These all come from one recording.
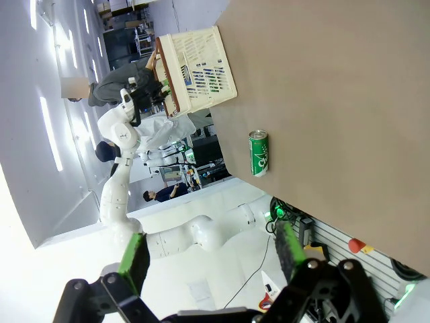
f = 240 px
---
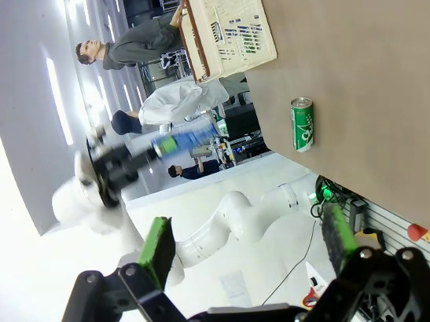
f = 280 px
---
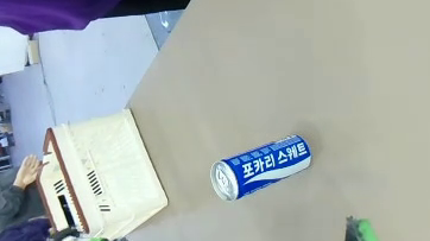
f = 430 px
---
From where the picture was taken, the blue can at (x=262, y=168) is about 521 mm away.
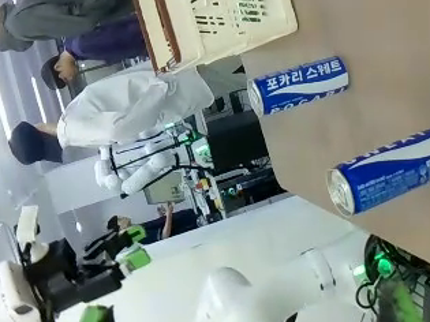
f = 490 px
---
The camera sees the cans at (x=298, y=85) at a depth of 642 mm.
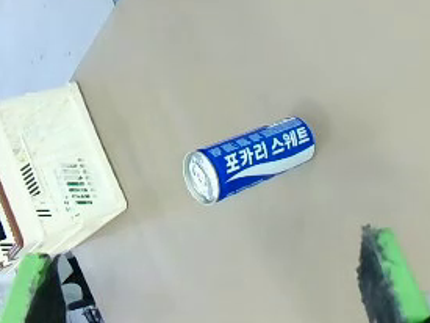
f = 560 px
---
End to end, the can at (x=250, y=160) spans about 140 mm.
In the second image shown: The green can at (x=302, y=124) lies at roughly 669 mm from the camera.
